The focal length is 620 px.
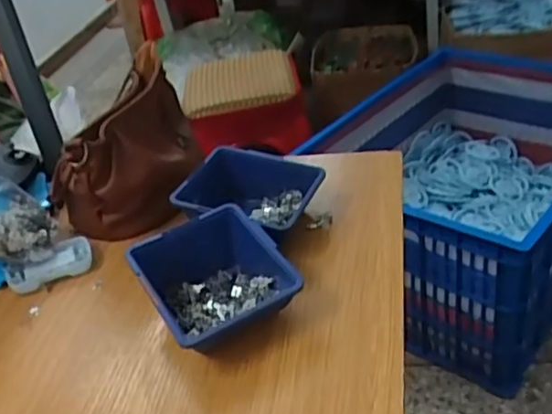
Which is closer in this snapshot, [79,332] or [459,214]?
[79,332]

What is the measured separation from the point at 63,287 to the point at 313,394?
310 millimetres

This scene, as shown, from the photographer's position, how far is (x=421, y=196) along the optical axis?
1.58 meters

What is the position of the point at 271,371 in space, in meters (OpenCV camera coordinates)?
(-0.003, 0.142, 0.538)

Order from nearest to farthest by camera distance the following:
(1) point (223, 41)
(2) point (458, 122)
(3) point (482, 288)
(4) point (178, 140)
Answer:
(4) point (178, 140), (3) point (482, 288), (2) point (458, 122), (1) point (223, 41)

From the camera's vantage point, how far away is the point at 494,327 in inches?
46.60

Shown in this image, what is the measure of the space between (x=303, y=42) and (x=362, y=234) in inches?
52.70

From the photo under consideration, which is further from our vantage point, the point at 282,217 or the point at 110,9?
the point at 110,9

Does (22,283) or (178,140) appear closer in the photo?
(22,283)

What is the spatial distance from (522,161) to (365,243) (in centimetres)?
121.3

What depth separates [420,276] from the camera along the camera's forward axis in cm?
125.2

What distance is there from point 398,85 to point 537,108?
38.4 centimetres

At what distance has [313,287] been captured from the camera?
60.6cm

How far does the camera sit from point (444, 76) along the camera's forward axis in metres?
1.74

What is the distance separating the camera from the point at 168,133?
762 mm

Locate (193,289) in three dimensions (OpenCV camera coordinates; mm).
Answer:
(-81, 81, 618)

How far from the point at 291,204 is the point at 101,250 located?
0.734 ft

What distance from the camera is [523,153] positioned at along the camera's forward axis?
5.711ft

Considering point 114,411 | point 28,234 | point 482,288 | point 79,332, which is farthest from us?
point 482,288

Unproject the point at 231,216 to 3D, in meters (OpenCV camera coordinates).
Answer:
(-0.044, 0.009, 0.628)

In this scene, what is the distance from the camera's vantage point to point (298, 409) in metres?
0.50

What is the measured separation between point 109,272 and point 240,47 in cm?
146.4

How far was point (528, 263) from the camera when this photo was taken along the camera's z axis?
1.08 m
